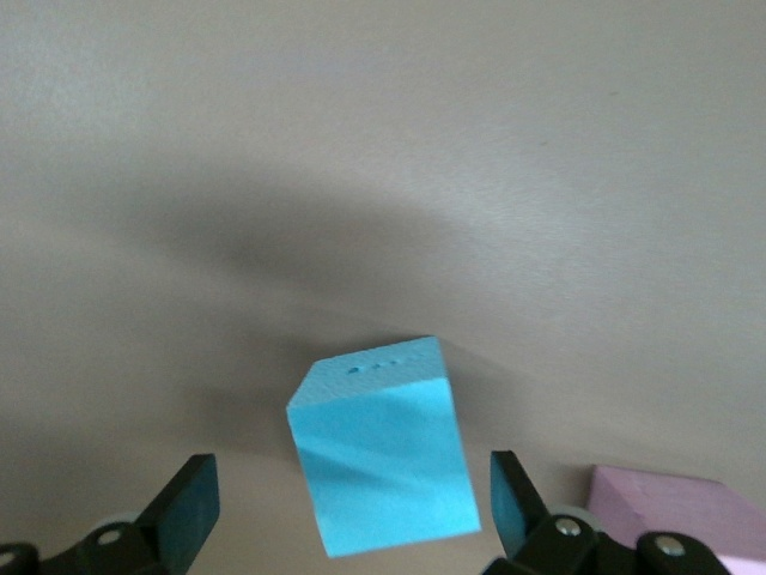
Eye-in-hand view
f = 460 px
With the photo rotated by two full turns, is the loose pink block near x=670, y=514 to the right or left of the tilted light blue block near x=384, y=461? right
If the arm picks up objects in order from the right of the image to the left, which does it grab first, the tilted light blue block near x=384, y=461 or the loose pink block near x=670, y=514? the loose pink block
